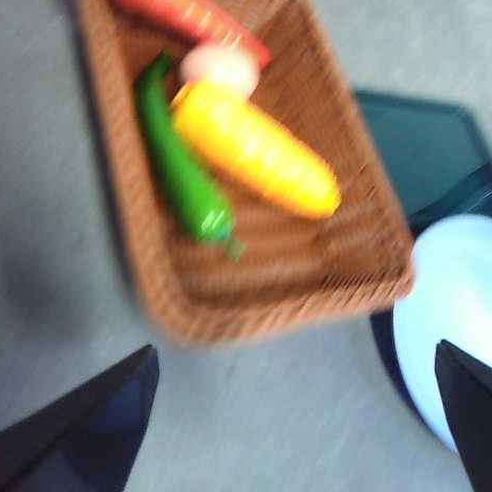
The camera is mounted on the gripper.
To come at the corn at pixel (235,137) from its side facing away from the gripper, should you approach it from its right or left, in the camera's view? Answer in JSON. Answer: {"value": "left"}
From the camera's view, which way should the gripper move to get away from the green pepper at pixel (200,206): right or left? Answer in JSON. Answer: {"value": "right"}
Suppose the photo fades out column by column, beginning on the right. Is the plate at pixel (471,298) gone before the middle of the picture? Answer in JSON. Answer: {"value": "yes"}
